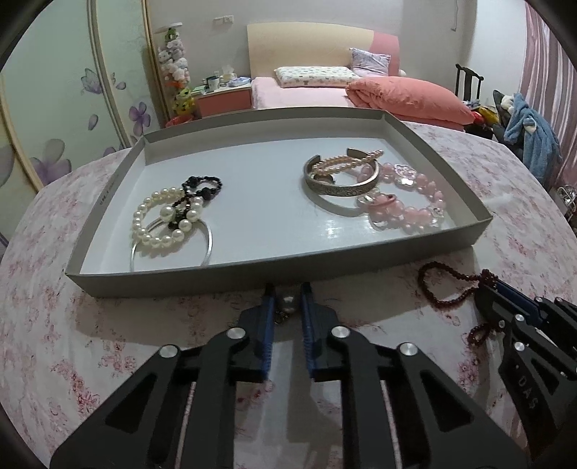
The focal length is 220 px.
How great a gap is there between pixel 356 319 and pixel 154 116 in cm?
213.4

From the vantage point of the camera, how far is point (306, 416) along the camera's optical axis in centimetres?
8.3

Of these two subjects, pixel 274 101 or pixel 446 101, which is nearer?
pixel 446 101

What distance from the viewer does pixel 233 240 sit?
6.08 inches

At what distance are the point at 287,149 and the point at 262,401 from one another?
228 mm

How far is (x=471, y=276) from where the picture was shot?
0.127 m

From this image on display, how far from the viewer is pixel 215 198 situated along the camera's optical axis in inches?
7.21

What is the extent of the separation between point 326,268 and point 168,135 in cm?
24.8

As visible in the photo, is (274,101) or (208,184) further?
(274,101)

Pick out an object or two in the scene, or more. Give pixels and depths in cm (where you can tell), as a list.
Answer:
- silver cuff (339,188): 16.5 cm
- pink pearl strand (343,164)
- white pearl bracelet (159,224)
- thin silver bangle (209,240)
- pink bead bracelet (408,213)
- small round white pearl earring (289,305): 11.9 cm

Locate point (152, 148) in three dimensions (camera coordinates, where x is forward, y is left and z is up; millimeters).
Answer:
(231, 172, 109)

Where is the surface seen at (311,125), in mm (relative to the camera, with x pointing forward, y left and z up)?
(249, -29, 134)

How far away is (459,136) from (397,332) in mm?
410

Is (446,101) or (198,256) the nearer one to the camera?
(198,256)

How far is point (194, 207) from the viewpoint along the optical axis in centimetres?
16.2

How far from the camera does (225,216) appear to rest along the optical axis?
169 mm

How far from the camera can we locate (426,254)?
0.433ft

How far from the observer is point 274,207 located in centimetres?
17.4
